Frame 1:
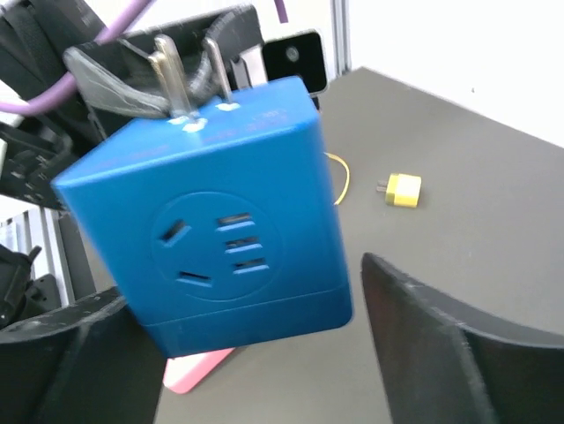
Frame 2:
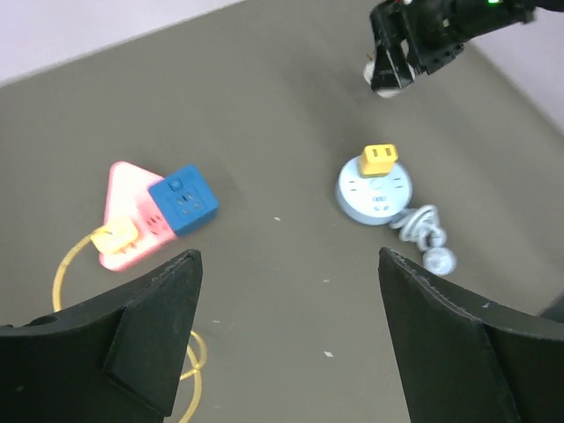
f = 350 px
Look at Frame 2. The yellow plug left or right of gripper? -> left
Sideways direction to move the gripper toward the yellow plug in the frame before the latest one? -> right
